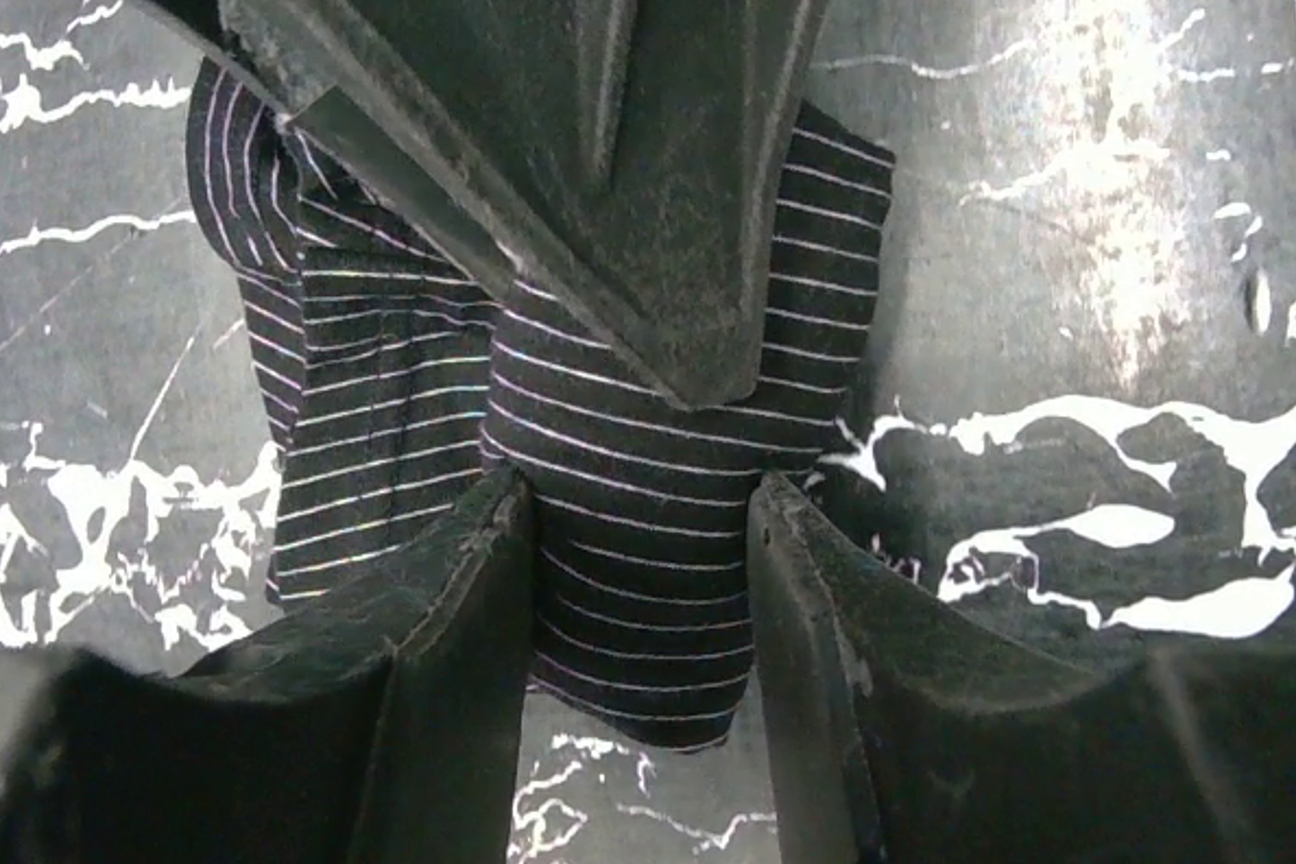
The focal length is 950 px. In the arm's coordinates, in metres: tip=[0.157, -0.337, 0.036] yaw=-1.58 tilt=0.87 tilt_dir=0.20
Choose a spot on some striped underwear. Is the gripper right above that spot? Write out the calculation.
Striped underwear: at (426, 382)
Where the gripper would land: (642, 483)
Offset right in the picture ~ -0.039 m
Offset up in the picture ~ 0.016 m
Picture right, in the arm's axes = (cos(yaw), sin(yaw)) = (cos(-1.58), sin(-1.58)) = (-0.009, -1.000)
Picture up, in the arm's axes = (-sin(yaw), cos(yaw)) = (1.000, -0.009)
Move = offset right * picture right + offset up * picture up = -0.039 * (-0.009, -1.000) + 0.016 * (1.000, -0.009) = (0.016, 0.039) m
New position = tip + move = (0.157, -0.337) + (0.016, 0.039) = (0.173, -0.298) m
Length of the move = sqrt(0.016**2 + 0.039**2) = 0.042 m
Lined up (within 0.02 m)? 0.042 >= 0.02, so no
